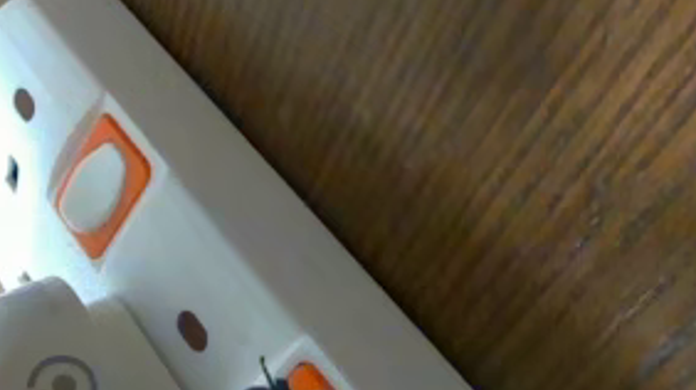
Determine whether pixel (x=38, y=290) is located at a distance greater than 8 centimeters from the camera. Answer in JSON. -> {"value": true}
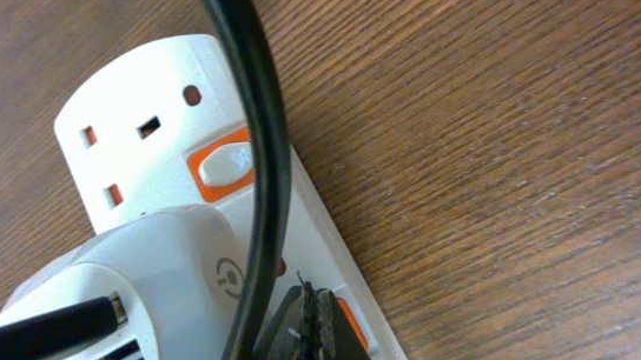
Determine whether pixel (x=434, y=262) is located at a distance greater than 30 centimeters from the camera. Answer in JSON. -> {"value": false}
